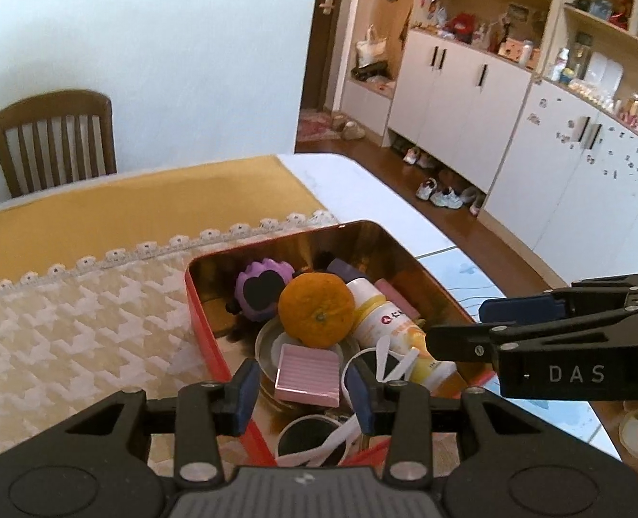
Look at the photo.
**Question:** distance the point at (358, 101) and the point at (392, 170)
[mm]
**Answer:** About 788 mm

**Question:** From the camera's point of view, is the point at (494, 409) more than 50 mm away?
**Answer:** Yes

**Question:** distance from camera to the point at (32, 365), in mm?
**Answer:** About 217 mm

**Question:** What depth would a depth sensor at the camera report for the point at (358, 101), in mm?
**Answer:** About 2736 mm

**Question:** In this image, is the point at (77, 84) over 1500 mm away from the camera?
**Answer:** No

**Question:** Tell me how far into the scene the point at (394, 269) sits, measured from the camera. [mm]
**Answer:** About 323 mm

